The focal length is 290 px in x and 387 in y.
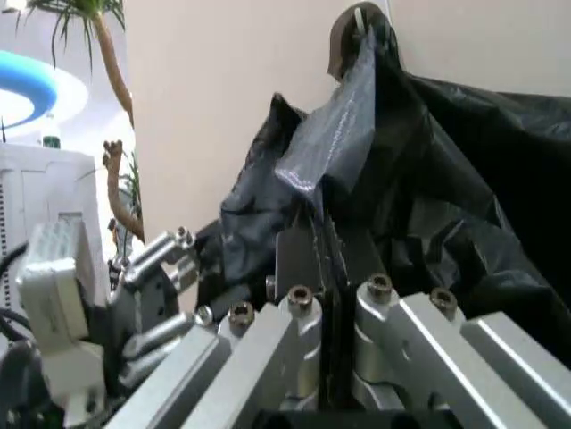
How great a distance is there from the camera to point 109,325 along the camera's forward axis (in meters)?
0.197

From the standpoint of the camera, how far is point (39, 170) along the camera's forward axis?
3.318 ft

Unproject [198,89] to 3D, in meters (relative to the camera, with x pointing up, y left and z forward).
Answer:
(0.177, 0.157, 0.543)

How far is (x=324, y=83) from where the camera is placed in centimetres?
39.0

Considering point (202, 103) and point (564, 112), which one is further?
point (202, 103)

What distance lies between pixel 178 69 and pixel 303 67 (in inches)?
11.65

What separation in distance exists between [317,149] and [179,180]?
51.6 cm

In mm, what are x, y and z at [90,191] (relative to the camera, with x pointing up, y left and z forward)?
(70, 745, 1118)

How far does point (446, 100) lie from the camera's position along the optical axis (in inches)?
10.42

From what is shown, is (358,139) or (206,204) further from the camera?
(206,204)

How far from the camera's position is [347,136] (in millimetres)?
109

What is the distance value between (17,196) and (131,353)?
1099 millimetres

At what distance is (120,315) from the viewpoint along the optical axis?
0.206 m

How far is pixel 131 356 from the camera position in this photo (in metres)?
0.199

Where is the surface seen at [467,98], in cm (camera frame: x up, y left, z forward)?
(7.9, -16.7, 25.6)

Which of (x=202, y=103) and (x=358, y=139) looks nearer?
(x=358, y=139)

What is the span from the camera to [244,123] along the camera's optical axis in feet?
1.569

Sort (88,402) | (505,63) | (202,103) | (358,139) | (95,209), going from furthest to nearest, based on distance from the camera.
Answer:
(95,209) > (202,103) > (505,63) > (88,402) > (358,139)

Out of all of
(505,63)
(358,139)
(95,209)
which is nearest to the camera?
(358,139)

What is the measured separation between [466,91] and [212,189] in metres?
0.399

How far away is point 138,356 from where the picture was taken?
0.200 metres

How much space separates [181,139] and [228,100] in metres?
0.139

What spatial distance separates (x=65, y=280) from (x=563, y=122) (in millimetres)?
355
